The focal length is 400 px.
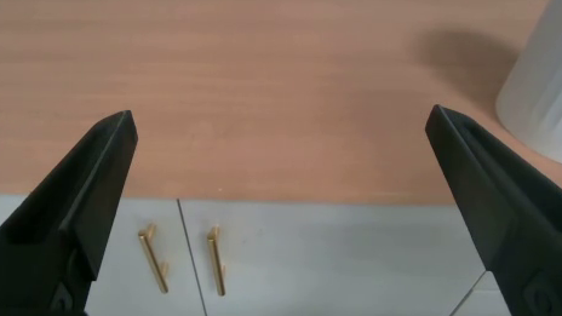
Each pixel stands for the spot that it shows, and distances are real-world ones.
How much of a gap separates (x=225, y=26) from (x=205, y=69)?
131 millimetres

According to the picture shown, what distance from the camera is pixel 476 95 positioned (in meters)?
0.52

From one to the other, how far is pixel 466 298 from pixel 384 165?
33.1cm

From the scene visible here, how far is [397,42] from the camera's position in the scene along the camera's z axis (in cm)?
61.1

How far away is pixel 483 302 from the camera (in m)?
0.64

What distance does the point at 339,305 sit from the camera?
2.100ft

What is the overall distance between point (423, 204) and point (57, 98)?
44.7 centimetres

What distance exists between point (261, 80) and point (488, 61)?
1.089ft

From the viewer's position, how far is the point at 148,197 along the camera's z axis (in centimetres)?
38.3

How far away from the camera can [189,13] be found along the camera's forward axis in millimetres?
655

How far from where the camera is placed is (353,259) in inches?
20.17

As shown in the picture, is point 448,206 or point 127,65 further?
point 127,65

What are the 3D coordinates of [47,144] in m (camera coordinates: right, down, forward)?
(-0.261, -0.015, 0.423)

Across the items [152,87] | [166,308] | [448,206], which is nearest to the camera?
[448,206]

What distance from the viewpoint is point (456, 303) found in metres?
0.64

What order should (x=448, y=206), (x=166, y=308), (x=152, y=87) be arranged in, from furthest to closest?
(x=166, y=308) → (x=152, y=87) → (x=448, y=206)

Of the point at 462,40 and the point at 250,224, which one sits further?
the point at 462,40

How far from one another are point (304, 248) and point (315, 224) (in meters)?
0.06

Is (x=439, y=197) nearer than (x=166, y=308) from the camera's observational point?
Yes

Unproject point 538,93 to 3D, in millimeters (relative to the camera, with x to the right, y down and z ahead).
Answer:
(267, -67, 426)

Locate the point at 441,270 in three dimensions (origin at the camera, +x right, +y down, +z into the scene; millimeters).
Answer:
(211, 149, 547)

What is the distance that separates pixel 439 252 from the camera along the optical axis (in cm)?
50.7

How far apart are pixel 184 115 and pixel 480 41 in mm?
468
